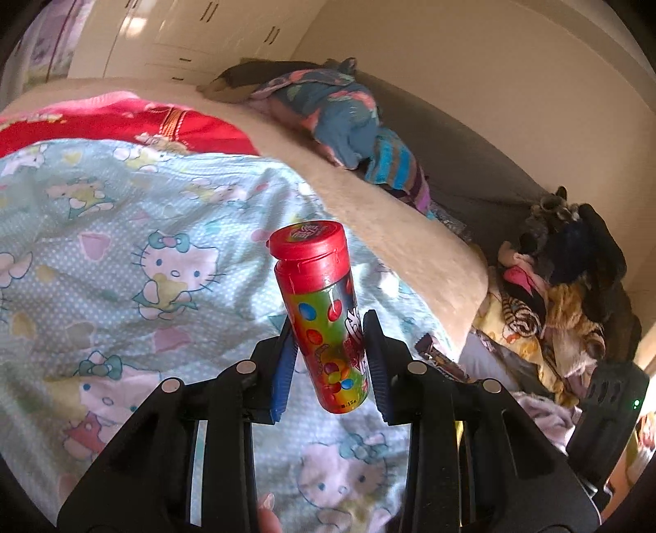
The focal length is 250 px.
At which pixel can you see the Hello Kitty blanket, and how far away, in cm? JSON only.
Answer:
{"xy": [123, 254], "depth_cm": 18.9}

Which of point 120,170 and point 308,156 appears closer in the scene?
point 120,170

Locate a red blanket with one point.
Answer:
(123, 123)

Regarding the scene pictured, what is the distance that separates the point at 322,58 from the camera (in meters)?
2.018

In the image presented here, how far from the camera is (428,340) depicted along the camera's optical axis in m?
0.329

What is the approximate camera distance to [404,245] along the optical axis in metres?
0.674

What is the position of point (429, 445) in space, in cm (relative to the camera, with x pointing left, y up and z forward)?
(-2.4, -4.3, 4.4)

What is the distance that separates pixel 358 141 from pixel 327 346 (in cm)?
102.8

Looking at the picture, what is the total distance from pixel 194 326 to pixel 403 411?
20.0cm

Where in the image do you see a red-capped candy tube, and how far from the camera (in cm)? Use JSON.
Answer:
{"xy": [324, 312], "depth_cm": 8.9}

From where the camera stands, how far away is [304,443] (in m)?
0.166

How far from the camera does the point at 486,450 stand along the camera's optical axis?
4.2cm

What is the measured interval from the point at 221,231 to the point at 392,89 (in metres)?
1.918

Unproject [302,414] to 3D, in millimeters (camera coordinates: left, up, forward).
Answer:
(21, -126, 180)

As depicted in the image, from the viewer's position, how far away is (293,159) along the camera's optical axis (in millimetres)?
794

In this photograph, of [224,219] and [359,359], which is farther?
[224,219]

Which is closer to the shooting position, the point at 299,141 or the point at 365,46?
the point at 299,141

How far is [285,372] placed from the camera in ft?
0.271

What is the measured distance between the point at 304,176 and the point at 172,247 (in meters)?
0.546

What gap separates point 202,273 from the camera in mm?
252
